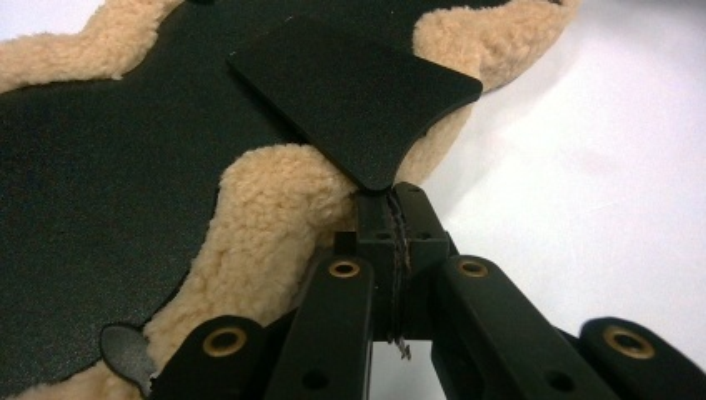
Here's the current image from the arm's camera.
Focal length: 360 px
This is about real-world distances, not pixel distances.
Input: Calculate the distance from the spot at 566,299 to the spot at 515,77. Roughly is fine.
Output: approx 0.09 m
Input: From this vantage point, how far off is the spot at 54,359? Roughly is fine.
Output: Estimated at 0.08 m.
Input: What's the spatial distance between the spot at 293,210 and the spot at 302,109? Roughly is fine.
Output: About 0.03 m apart.
